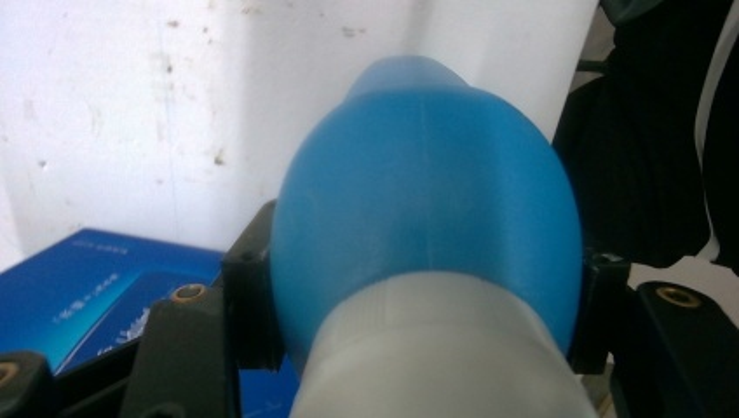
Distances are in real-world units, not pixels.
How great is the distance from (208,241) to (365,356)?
323 mm

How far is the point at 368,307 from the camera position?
0.200 feet

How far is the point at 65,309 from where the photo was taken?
250 mm

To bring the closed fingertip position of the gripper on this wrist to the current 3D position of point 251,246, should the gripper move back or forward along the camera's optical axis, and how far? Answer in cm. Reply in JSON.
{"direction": "back", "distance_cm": 3.1}

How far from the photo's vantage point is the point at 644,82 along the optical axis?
0.376m

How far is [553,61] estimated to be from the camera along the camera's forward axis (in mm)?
265

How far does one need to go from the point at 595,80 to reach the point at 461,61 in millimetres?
250

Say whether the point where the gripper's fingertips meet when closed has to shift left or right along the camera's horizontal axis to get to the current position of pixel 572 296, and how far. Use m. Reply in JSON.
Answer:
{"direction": "right", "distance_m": 0.030}

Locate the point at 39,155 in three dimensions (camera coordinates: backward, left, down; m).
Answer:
(-0.318, 0.280, -0.045)

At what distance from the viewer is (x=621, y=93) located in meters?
0.394

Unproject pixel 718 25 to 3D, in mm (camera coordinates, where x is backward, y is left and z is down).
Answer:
(-327, -303, -160)

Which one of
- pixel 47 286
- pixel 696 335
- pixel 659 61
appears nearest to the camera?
pixel 696 335

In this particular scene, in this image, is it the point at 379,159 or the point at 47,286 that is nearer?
the point at 379,159

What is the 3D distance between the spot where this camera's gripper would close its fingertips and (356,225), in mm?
46

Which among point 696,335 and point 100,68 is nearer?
point 696,335

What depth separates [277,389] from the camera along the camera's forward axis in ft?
0.761

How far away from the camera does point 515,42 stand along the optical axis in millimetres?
261

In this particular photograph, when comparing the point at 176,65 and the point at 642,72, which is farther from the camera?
the point at 642,72

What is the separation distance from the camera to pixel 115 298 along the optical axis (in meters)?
0.266

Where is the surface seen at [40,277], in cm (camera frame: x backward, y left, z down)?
(-27.2, 23.9, 5.0)

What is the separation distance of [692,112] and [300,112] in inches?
14.19

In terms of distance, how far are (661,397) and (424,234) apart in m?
0.046

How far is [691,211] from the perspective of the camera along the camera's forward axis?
373 mm

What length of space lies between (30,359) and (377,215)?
0.059 metres

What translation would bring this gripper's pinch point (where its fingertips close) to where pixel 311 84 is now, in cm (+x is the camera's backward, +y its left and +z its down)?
(-16.7, 5.3, -10.0)

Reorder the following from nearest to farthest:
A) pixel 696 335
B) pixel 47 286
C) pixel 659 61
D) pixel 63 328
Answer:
pixel 696 335 → pixel 63 328 → pixel 47 286 → pixel 659 61

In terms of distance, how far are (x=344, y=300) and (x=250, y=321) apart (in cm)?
2.4
